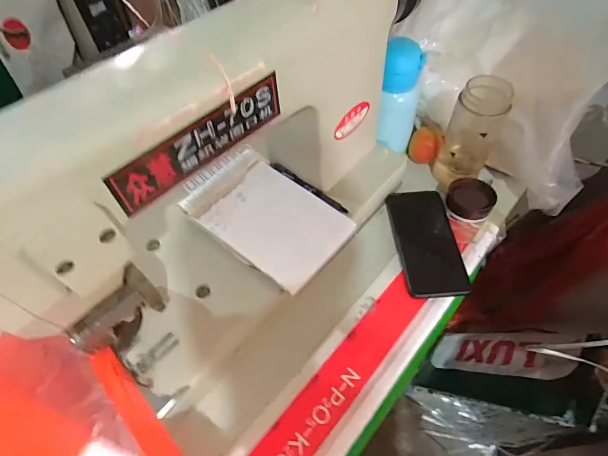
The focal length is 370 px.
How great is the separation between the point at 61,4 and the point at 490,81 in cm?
141.4

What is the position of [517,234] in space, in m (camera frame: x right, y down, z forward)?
(0.571, 0.018, 0.999)

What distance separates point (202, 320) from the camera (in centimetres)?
41.8

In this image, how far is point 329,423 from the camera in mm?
396

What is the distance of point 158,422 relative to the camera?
362 millimetres

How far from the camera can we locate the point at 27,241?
235mm

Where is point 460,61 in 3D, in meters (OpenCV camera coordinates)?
(0.250, -0.265, 0.595)

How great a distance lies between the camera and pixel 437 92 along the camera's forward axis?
56.6 centimetres

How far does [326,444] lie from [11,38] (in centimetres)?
149.1

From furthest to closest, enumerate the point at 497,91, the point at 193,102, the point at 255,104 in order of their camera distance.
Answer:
1. the point at 497,91
2. the point at 255,104
3. the point at 193,102

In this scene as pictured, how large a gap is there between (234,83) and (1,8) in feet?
4.315

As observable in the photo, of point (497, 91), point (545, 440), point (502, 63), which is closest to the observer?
point (497, 91)

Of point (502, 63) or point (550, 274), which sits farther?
point (550, 274)

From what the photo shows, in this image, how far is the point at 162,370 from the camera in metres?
0.387

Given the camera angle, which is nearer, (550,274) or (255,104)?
(255,104)

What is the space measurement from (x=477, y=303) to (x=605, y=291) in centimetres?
39.3

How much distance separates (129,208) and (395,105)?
0.403m

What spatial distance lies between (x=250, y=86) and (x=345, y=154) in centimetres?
21.8

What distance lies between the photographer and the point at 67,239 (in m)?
0.250

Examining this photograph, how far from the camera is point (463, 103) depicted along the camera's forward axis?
0.489m

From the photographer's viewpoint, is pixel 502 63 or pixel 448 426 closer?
pixel 502 63

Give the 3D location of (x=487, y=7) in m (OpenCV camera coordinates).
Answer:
(0.302, -0.362, 0.612)

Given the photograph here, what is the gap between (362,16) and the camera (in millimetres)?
399
